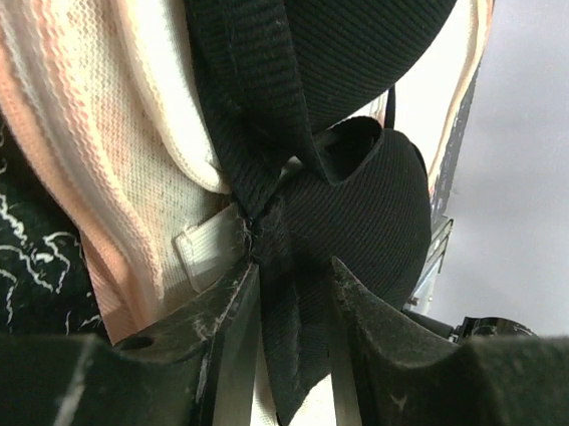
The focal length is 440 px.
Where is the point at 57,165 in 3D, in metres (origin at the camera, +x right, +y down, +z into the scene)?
(-0.041, -0.009, 0.079)

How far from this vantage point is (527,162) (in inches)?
22.33

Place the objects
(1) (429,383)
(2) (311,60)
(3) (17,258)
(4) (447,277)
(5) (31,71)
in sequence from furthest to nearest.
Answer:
1. (4) (447,277)
2. (2) (311,60)
3. (3) (17,258)
4. (5) (31,71)
5. (1) (429,383)

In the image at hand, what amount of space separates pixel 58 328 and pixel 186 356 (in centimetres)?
6.0

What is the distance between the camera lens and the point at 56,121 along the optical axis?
2.80 inches

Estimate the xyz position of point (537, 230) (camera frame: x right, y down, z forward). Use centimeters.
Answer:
(34.7, 2.3, 58.2)

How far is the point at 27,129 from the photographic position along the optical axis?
0.07 metres

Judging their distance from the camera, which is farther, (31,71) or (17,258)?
(17,258)

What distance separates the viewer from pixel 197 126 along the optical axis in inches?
3.73

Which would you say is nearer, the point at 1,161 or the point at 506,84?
the point at 1,161

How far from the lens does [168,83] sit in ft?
0.27

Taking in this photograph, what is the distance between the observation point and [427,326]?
400 millimetres

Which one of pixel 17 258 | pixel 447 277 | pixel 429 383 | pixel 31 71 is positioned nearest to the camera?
pixel 429 383

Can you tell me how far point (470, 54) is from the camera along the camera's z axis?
343mm

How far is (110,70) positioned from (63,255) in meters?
0.05

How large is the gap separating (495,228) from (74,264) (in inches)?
24.29

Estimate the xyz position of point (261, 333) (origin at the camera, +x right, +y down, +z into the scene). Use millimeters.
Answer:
(-8, 40, 144)

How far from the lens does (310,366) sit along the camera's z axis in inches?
7.03

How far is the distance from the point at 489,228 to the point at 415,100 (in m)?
0.39

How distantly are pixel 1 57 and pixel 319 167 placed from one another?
0.09 meters

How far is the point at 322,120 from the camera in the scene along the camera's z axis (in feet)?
0.47

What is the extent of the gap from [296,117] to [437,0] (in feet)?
0.24

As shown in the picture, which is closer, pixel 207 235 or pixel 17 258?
pixel 17 258
